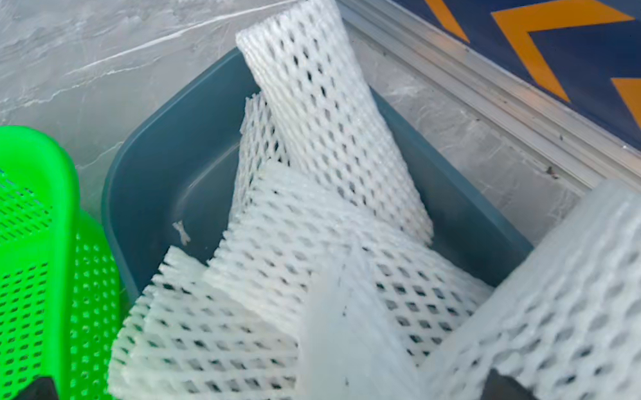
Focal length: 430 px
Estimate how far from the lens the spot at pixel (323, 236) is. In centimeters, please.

20.2 centimeters.

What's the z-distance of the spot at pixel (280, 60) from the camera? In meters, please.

0.190 meters.

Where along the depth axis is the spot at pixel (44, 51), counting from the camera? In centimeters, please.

39.9 centimeters.

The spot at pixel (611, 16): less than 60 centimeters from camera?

Yes.

